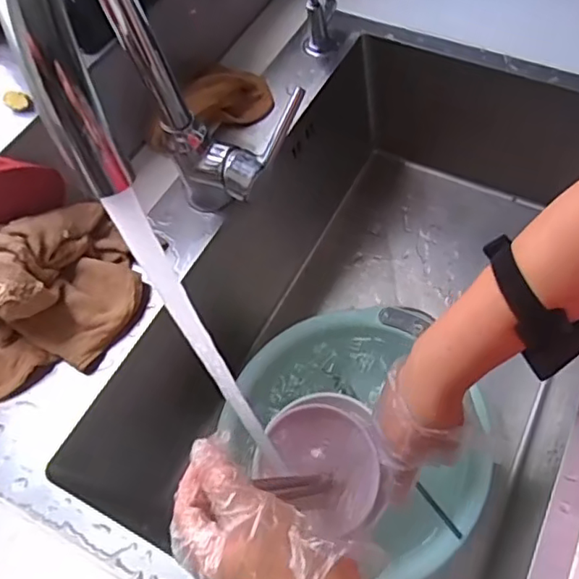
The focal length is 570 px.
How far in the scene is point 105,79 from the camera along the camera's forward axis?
1.843 feet

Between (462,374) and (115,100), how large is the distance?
421mm

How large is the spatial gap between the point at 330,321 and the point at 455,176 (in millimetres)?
311

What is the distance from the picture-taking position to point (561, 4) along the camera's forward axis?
744 millimetres

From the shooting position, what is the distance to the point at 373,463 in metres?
0.55

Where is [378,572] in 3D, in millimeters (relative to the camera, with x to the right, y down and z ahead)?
(85, 248, 526)

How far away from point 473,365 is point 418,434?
0.261ft

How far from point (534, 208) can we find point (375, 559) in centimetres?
47.0

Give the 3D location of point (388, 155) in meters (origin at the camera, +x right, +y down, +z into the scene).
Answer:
(0.151, -0.201, 0.811)

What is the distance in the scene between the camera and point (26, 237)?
495mm

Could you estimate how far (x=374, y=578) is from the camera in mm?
524

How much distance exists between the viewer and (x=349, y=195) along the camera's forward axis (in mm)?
823

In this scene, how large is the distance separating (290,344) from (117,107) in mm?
297

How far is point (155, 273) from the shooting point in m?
0.31

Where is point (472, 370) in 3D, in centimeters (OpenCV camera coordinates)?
(13.8, 5.8, 41.1)

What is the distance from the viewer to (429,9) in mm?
823

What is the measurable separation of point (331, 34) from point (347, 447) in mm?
471

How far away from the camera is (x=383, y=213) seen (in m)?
0.79
